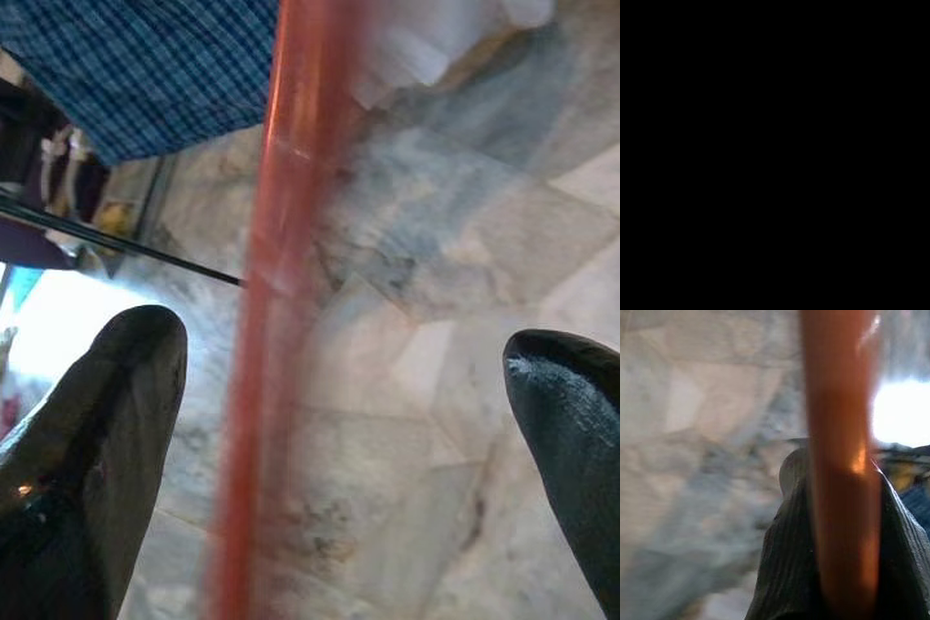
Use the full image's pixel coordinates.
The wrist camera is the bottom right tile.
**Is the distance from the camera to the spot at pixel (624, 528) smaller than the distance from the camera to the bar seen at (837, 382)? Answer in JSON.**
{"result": false}

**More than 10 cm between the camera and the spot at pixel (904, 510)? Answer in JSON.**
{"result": false}

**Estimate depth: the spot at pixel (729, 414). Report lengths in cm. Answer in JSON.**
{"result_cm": 92.3}

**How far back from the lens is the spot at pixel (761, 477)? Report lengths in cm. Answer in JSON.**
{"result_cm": 105.6}

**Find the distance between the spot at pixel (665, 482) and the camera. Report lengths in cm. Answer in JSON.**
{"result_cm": 82.4}

